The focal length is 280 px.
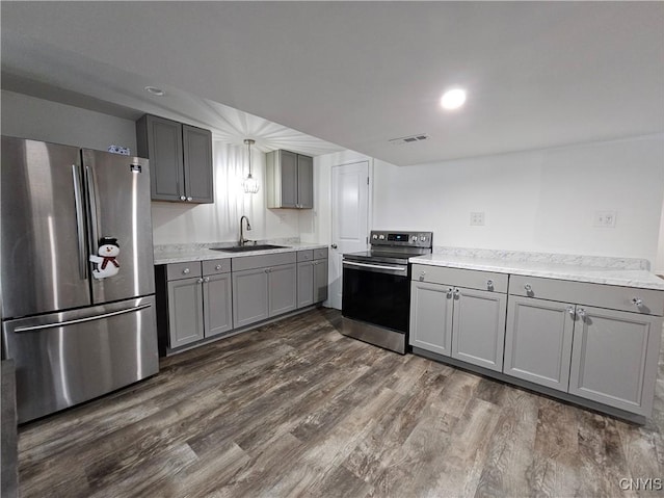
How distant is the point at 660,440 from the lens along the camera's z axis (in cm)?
161

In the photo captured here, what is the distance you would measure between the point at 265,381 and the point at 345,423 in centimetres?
77

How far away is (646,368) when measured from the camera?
1.69 m

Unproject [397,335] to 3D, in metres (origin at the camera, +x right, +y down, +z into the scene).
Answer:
(0.63, 0.83, 2.69)

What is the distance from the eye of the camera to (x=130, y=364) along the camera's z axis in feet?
6.84

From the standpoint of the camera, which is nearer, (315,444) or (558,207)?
(315,444)

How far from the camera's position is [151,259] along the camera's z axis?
2.17 meters

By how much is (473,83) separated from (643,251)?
6.43 feet

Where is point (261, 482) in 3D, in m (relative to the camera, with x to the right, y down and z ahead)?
(-0.34, 1.13, 1.35)

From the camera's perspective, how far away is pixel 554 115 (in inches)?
67.5

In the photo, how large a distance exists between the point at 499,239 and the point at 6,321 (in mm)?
3659

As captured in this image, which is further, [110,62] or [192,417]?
[192,417]

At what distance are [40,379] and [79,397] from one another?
10.2 inches

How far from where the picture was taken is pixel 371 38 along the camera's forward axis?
1.05m

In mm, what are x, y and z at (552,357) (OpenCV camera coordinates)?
(1551, 761, 1970)

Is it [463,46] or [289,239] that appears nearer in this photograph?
[463,46]

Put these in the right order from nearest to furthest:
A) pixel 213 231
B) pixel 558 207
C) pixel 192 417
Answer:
pixel 192 417 < pixel 558 207 < pixel 213 231

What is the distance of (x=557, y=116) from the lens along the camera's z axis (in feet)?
5.68

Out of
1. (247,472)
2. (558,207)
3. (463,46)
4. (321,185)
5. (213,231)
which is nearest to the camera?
(463,46)

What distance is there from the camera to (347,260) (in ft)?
9.88

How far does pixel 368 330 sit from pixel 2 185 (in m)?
2.85

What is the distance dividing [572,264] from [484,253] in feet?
2.14

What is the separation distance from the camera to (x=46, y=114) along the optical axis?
2241 millimetres
